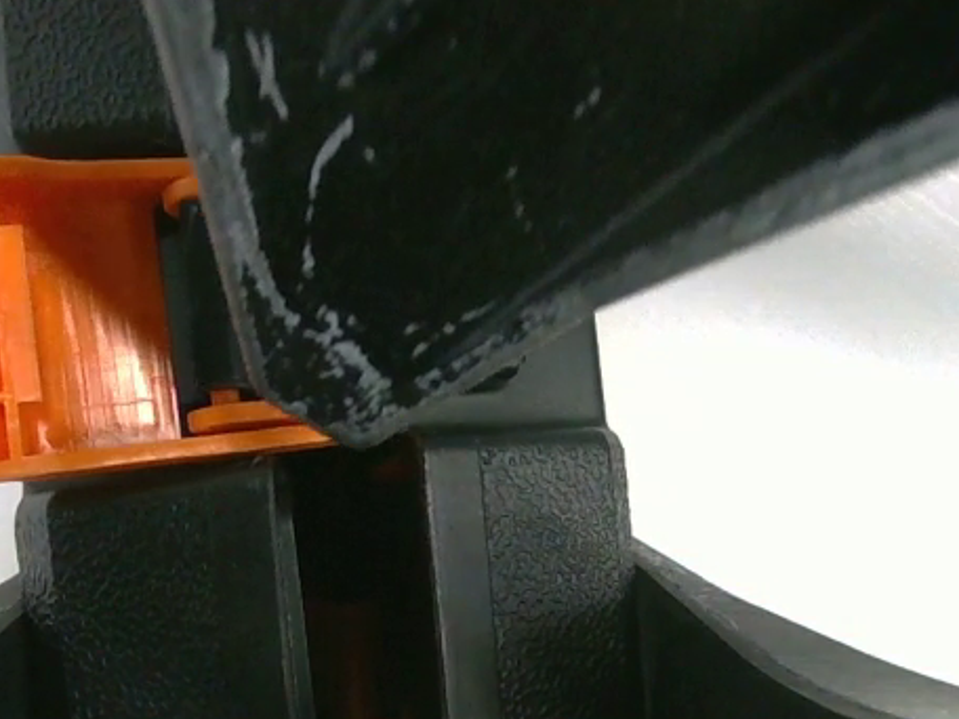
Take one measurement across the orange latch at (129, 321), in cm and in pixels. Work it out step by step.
Real span ≈ 3.9 cm
Opposite edges: (113, 161), (145, 466)
Span in pixels = √((145 - 113)² + (466 - 161)²) = 307 px
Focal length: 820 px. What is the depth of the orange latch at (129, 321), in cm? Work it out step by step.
Distance from the camera = focal length × real span / span in pixels = 820 × 3.9 / 307 = 10.4 cm
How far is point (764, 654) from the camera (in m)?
0.089
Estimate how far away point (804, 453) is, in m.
0.234
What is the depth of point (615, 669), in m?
0.112
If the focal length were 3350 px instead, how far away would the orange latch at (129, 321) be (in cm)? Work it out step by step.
Distance from the camera = focal length × real span / span in pixels = 3350 × 3.9 / 307 = 42.6 cm
